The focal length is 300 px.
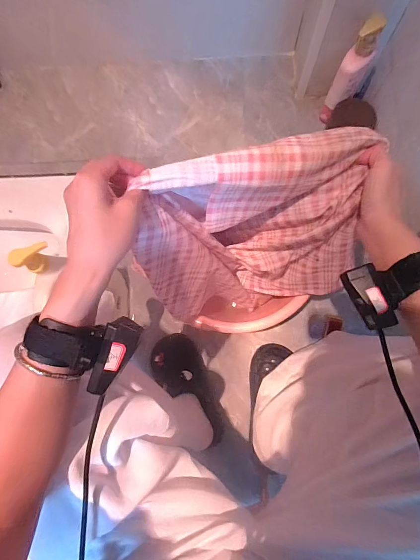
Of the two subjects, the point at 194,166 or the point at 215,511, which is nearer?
the point at 194,166

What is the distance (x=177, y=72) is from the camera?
0.84 m

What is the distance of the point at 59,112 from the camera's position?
848mm

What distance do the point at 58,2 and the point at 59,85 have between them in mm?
182

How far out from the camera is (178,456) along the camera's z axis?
15.82 inches

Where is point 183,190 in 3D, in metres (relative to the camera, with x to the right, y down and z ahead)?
(-0.032, -0.110, 0.369)

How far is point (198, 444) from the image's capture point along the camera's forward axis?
603mm

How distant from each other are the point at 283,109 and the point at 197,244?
0.64 meters

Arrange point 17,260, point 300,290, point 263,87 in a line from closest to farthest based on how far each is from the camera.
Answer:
point 17,260, point 300,290, point 263,87

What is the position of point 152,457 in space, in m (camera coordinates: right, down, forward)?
(-0.070, 0.215, 0.361)

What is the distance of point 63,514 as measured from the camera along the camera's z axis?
30.3cm

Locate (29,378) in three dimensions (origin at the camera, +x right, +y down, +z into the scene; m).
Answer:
(-0.149, 0.081, 0.247)

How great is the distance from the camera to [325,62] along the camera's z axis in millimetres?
683

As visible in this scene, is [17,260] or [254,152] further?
[17,260]

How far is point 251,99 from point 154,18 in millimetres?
331

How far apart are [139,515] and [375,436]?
29.6cm

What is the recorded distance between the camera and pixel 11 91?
855 millimetres

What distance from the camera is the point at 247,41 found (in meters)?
0.81

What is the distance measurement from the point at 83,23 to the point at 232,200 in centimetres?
82.4

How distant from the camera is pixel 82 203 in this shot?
0.26 metres

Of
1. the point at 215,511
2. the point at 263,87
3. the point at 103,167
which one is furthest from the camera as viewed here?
the point at 263,87

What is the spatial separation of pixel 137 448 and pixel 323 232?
35.9 centimetres

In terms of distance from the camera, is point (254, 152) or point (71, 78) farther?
point (71, 78)
